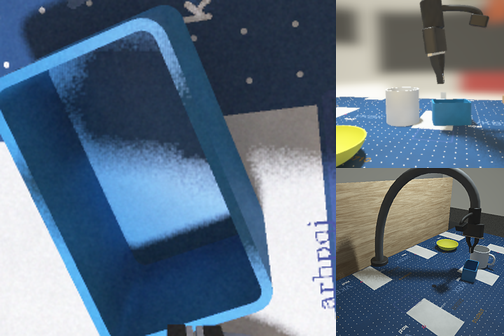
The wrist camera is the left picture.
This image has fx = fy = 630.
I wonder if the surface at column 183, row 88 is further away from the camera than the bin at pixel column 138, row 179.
no
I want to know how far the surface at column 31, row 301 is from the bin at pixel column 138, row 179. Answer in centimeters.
7.6
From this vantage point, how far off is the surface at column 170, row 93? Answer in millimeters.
233
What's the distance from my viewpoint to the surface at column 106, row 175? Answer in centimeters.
24.6
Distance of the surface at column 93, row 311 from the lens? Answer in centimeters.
20.3
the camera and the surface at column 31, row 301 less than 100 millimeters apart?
no
